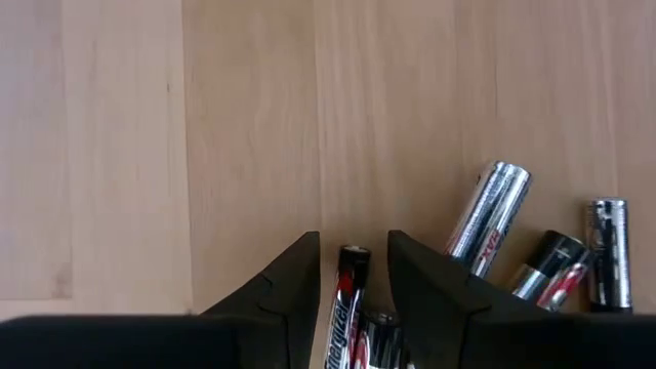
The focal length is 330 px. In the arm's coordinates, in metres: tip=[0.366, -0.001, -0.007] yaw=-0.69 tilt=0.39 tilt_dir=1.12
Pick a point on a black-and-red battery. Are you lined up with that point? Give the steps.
Black-and-red battery: at (352, 297)
Going straight down, the gripper lands at: (361, 245)
Gap right in the image ≈ -0.003 m
Gap up in the image ≈ -0.015 m
Image right, in the arm's axes = (cos(yaw), sin(yaw)) = (cos(-0.69), sin(-0.69)) = (0.771, -0.637)
Image up, in the arm's axes = (-sin(yaw), cos(yaw)) = (0.637, 0.771)
Move = gap right * image right + gap up * image up = -0.003 * (0.771, -0.637) + (-0.015) * (0.637, 0.771) = (-0.012, -0.010) m
Target = tip + move = (0.366, -0.001) + (-0.012, -0.010) = (0.354, -0.011) m
Distance to move = sqrt((-0.012)^2 + (-0.010)^2) = 0.016 m
Lined up (within 0.02 m)? 0.016 < 0.02, so yes
